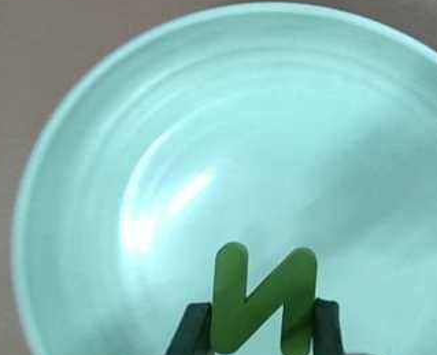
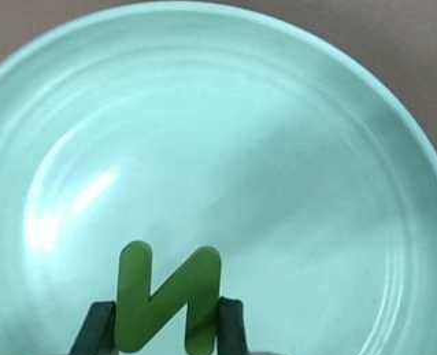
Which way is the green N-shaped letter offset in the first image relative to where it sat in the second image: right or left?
right
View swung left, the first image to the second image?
no
